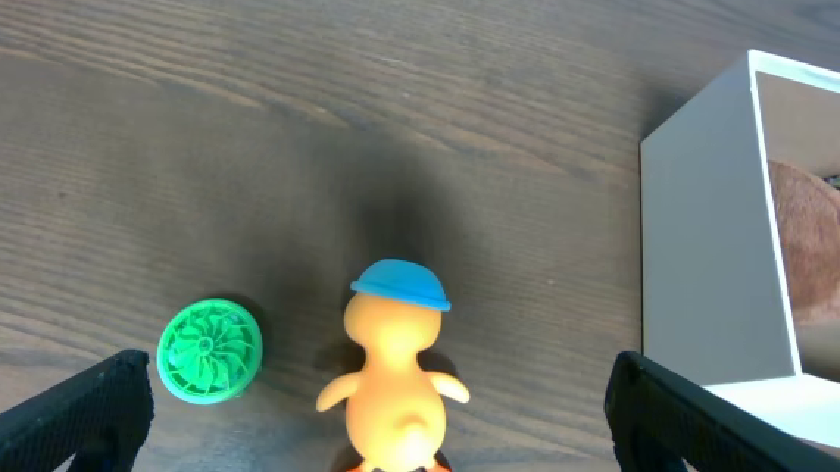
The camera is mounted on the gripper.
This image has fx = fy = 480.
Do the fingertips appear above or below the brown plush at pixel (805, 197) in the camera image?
below
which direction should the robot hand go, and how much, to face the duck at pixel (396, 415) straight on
right 1.2 cm, down 10.8 cm
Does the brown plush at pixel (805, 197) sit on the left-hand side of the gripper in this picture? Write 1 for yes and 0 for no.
0
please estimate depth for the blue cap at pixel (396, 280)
about 24.7 cm
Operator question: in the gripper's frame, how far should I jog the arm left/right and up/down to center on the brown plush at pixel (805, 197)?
right 22.8 cm, down 3.2 cm
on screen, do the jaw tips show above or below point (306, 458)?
above
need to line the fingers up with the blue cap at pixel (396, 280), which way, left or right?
right
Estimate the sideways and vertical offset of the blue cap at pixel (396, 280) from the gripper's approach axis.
right 1.3 cm, down 7.0 cm
